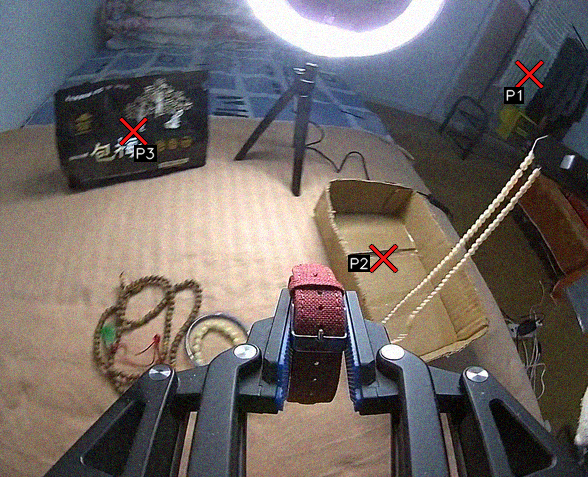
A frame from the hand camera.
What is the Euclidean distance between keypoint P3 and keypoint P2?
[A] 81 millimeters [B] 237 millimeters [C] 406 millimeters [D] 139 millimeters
C
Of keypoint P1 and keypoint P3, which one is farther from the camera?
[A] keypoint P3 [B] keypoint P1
B
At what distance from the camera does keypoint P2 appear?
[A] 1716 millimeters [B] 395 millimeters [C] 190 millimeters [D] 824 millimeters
B
